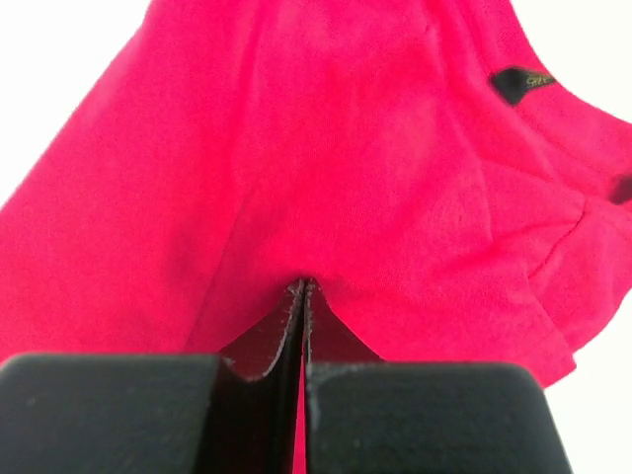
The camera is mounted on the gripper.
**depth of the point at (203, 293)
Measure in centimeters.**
~15.1 centimeters

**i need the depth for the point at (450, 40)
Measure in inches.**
~6.2 inches

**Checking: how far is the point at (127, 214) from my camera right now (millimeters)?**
~132 millimeters

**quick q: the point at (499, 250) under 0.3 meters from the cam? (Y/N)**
Y

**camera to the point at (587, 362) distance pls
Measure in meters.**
~0.197 meters

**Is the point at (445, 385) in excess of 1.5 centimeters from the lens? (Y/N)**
Y

